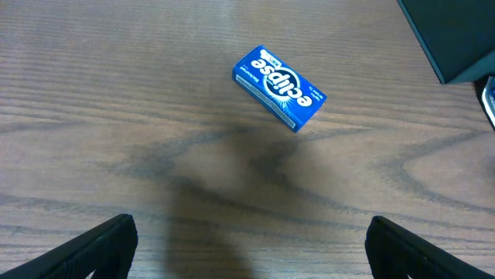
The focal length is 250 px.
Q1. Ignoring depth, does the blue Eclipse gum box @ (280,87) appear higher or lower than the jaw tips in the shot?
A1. higher

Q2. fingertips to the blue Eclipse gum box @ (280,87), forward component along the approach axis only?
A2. 13.6 centimetres

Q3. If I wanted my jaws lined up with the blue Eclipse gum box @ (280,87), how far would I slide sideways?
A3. 2.6 centimetres to the right

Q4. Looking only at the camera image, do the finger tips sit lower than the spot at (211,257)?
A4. no

